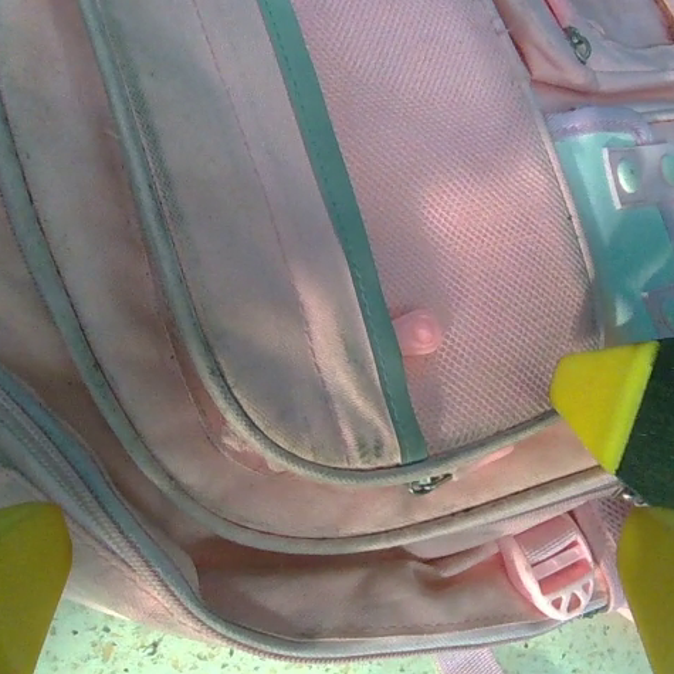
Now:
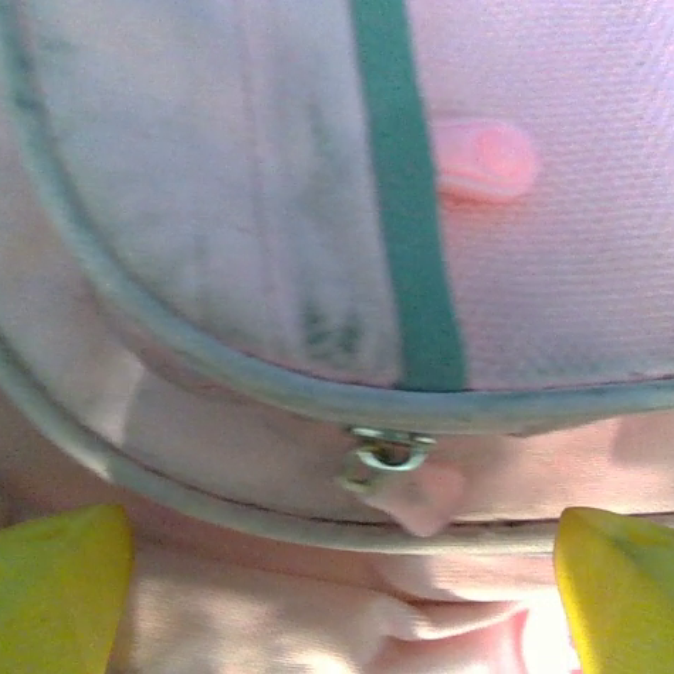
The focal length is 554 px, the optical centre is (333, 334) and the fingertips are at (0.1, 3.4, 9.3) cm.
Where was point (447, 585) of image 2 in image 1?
[442, 548]
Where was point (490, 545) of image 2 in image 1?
[458, 525]
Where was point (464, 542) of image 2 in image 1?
[444, 527]
